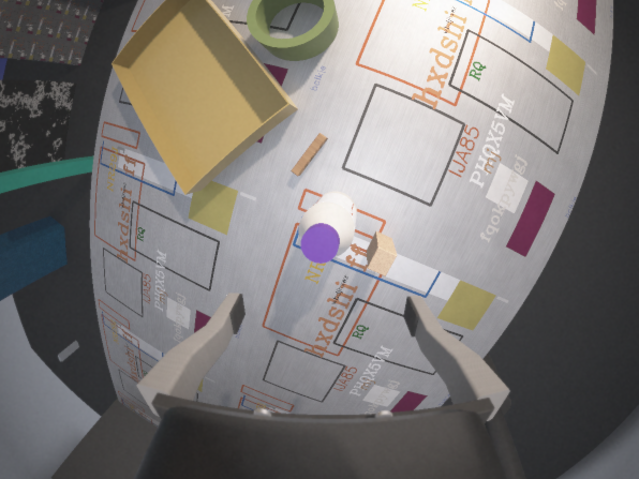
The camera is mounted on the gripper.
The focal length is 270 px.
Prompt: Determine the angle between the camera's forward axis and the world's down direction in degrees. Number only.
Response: 20

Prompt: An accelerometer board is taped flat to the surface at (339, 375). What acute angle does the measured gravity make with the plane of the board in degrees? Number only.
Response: 90

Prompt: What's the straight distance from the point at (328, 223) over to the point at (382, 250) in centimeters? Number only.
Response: 7.8

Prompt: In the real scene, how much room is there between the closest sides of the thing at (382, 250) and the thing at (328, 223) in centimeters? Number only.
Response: 2.9

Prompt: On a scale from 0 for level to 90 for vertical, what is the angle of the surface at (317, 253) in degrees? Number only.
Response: 0

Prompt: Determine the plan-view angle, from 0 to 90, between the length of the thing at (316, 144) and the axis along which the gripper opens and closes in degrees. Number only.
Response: 53

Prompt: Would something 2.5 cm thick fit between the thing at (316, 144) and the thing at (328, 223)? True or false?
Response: true

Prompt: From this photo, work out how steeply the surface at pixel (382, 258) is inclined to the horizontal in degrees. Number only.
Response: 0

